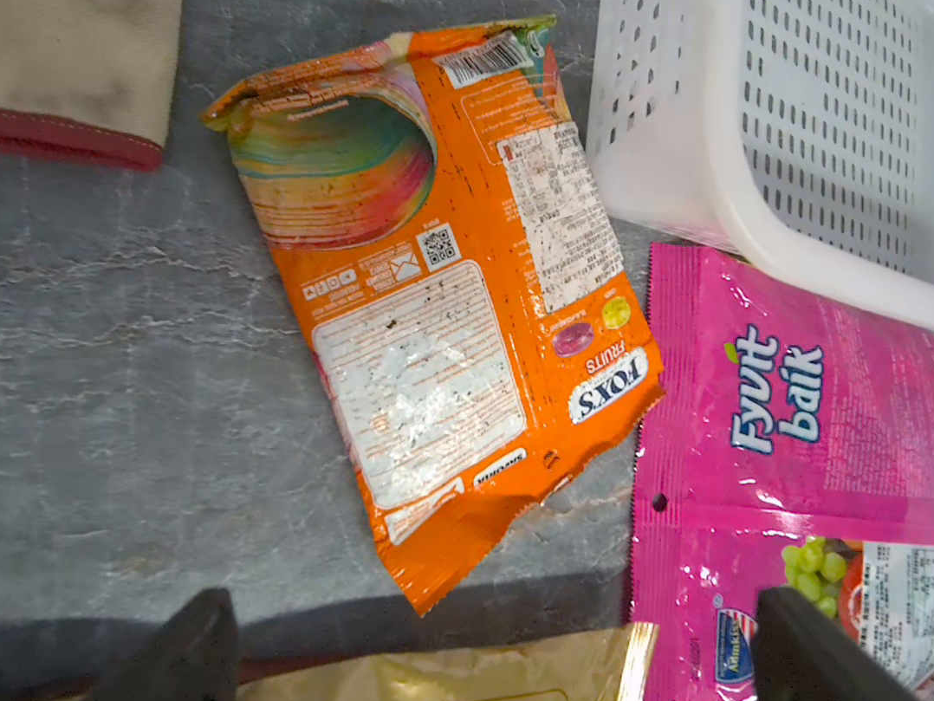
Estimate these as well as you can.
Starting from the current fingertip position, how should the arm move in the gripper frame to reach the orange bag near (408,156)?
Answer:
25 mm to the left, 39 mm up, 121 mm forward.
